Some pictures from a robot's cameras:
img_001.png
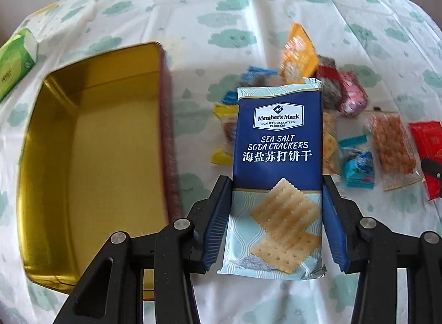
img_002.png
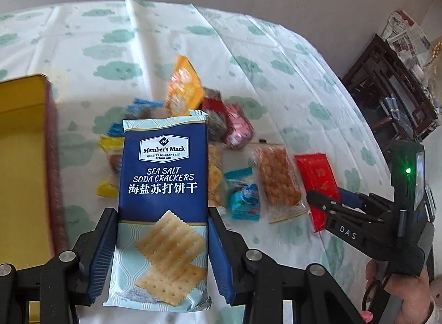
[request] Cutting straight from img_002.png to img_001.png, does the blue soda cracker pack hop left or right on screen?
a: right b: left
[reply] a
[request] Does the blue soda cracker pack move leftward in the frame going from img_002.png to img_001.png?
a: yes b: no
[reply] b
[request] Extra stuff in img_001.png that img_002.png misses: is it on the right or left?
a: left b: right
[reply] a
